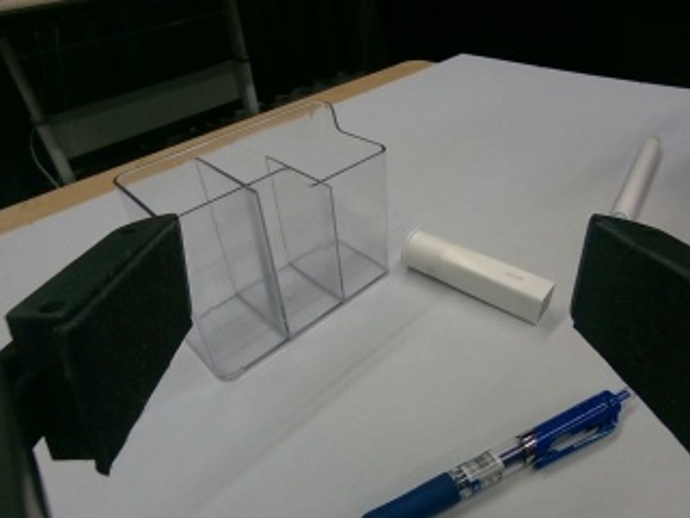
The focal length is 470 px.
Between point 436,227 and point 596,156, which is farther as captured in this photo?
point 596,156

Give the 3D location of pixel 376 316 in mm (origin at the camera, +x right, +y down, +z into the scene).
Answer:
(19, 34, 278)

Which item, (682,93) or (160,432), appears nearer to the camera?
(160,432)

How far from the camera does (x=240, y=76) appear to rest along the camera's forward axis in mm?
1840

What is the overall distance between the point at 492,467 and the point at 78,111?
1795mm

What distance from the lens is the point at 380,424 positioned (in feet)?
0.725

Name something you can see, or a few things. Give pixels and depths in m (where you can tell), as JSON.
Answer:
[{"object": "slimmer white pen", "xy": [635, 178], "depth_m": 0.358}, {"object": "short white stick", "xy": [475, 273], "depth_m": 0.270}, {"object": "clear plastic organizer", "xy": [264, 253]}, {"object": "blue pen", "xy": [505, 458], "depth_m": 0.191}]

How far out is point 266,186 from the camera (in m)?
0.210

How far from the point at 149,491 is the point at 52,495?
0.144 feet

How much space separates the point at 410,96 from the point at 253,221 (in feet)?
1.367

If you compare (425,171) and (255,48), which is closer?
(425,171)

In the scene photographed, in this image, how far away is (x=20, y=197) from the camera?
160.1cm

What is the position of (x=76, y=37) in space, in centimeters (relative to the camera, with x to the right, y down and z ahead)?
(-100.6, -82.8, 175.2)

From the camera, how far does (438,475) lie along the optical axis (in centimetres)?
18.9

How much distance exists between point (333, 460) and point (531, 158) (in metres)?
0.323

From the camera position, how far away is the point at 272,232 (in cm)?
22.5

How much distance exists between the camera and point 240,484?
204mm

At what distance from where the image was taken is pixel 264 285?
0.777 ft
